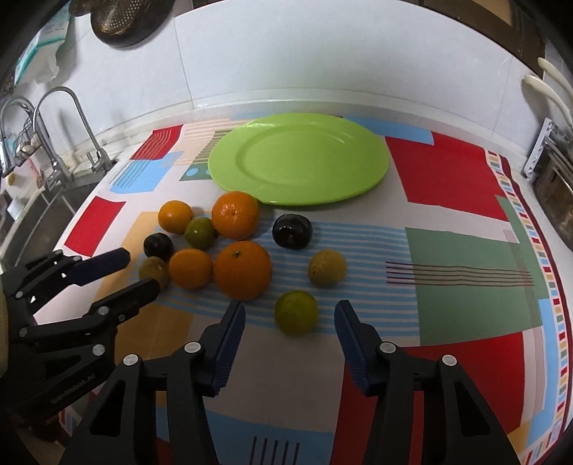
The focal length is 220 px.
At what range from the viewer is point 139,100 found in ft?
1.017

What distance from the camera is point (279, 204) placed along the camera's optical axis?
0.190m

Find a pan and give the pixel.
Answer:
(121, 21)

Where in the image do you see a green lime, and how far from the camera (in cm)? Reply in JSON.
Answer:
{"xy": [296, 312], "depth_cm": 12.9}

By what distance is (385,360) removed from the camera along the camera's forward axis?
68 mm

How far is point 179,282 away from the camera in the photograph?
0.494 feet

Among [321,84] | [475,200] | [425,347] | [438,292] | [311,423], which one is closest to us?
[311,423]

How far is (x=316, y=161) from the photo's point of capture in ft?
0.821

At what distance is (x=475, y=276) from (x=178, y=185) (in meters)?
0.349

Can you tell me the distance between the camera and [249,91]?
308mm

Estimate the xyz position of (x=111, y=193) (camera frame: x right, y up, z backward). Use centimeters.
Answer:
(-28.0, 8.3, -25.7)

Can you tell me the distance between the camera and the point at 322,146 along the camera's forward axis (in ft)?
0.877

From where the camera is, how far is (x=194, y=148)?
30.8 centimetres

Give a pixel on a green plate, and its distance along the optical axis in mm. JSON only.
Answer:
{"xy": [299, 159], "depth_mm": 254}

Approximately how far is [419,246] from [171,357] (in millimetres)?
200

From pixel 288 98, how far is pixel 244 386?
1.271 ft

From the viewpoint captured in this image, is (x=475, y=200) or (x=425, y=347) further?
(x=475, y=200)

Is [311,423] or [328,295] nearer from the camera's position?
[311,423]

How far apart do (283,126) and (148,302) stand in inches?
11.49

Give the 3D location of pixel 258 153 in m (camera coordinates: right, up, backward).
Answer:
(-0.041, 0.121, -0.267)
